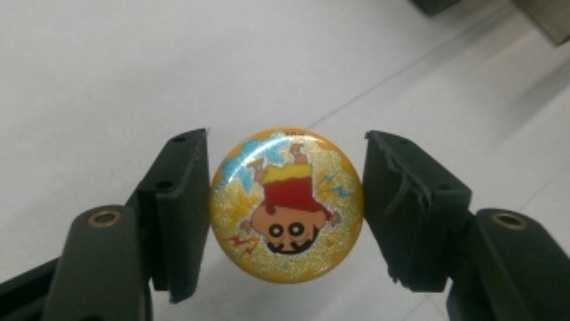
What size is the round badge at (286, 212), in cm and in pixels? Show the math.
Real size ≈ 4.0 cm
Edges: (286, 129), (286, 281)
Size in pixels = 281 - 129 = 152 px
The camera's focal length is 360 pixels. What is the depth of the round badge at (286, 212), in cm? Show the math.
Depth = focal length · real size / size in pixels = 360 · 4.0 / 152 = 9.5 cm
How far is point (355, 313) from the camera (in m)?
0.15
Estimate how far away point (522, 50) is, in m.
0.21
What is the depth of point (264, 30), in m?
0.20
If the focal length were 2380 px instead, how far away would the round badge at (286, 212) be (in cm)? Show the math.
Depth = focal length · real size / size in pixels = 2380 · 4.0 / 152 = 62.6 cm
